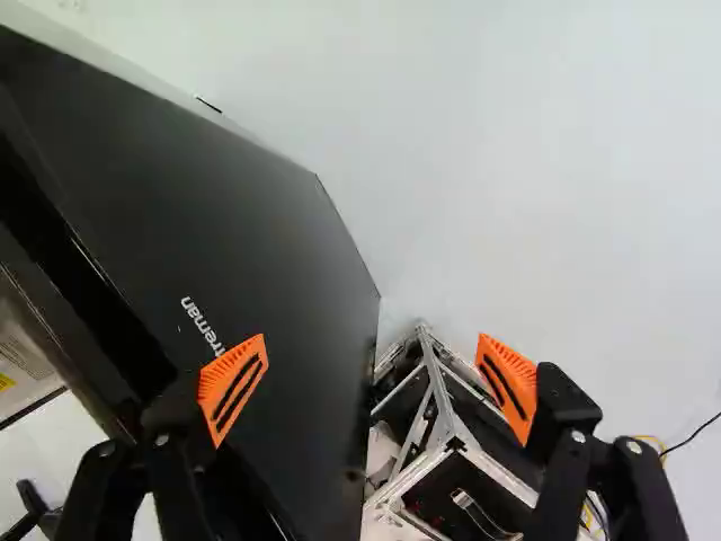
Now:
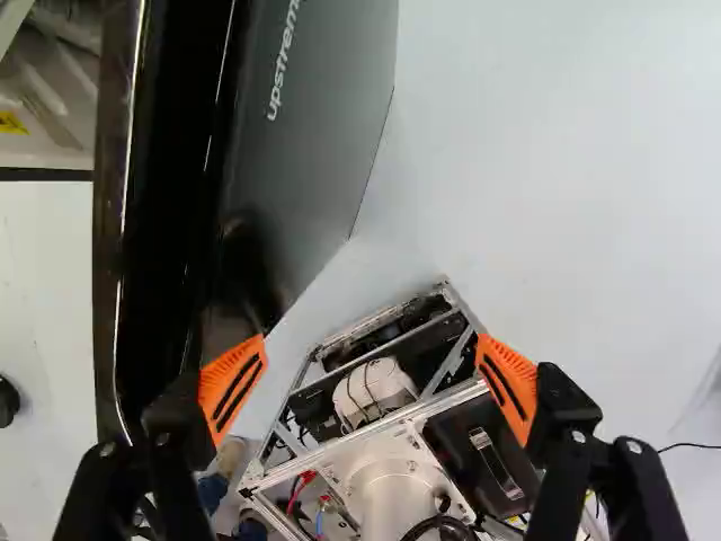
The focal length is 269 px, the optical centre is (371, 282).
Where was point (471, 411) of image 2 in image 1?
[446, 476]
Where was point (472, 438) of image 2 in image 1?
[455, 500]
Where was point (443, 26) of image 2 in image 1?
[339, 114]
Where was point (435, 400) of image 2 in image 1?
[399, 480]
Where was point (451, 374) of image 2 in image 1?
[416, 445]
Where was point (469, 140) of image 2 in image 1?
[397, 196]
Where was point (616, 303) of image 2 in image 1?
[599, 291]
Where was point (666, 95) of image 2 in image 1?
[566, 90]
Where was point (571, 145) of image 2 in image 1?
[492, 168]
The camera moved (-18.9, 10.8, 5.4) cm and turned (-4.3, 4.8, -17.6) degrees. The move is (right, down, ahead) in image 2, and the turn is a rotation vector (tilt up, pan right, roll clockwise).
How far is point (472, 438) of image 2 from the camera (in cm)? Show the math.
Match in image 1: (455, 500)
Lens distortion: small
Without the rotation = (455, 500) rotated by (4.3, -4.8, 17.6) degrees = (366, 477)
Parallax in x = 366 − 472 = -106 px
Pixels from centre = 366 − 371 = -5 px
Depth = (focal length × move right − pixels from centre × move ahead) / parallax = (269 × (-18.9) − (-5) × 5.4) / (-106) = (-5084.1 − (-27)) / (-106) = -5057.1 / (-106) = 47.7 cm
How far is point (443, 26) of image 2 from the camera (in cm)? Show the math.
Match in image 1: (339, 114)
Lens distortion: small
Without the rotation = (339, 114) rotated by (4.3, -4.8, 17.6) degrees = (373, 78)
Parallax in x = 373 − 443 = -70 px
Pixels from centre = 373 − 371 = 2 px
Depth = (focal length × move right − pixels from centre × move ahead) / parallax = (269 × (-18.9) − 2 × 5.4) / (-70) = (-5084.1 − 10.8) / (-70) = -5094.9 / (-70) = 72.8 cm
